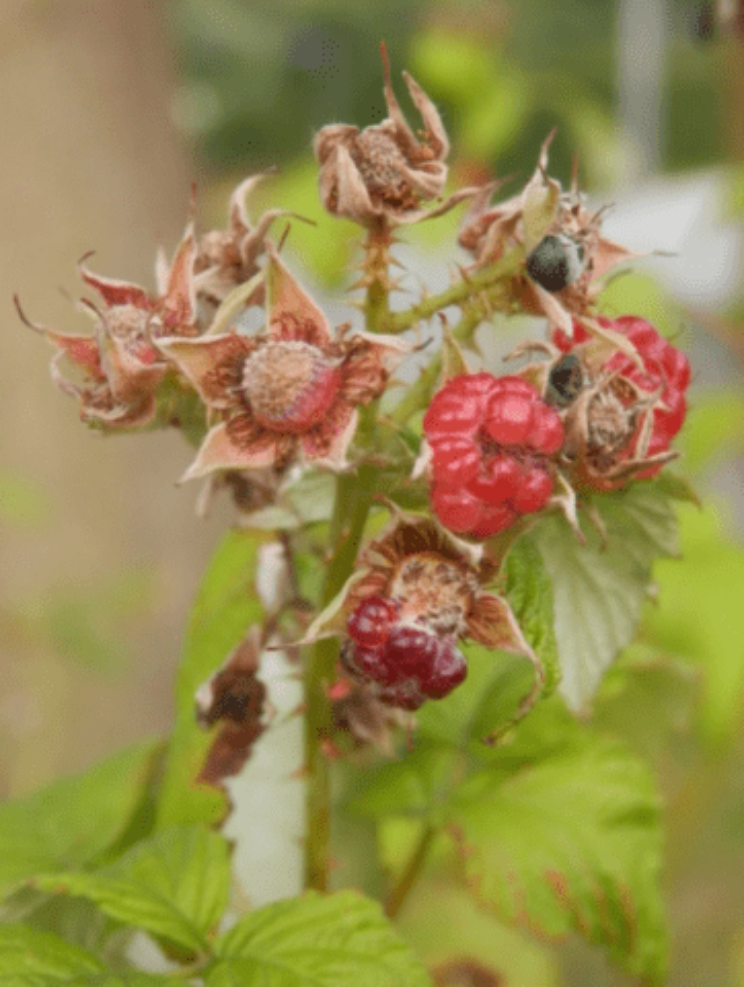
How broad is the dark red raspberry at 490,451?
approximately 1.6 cm
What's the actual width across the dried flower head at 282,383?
approximately 2.6 cm
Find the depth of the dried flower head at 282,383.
approximately 16.0 cm
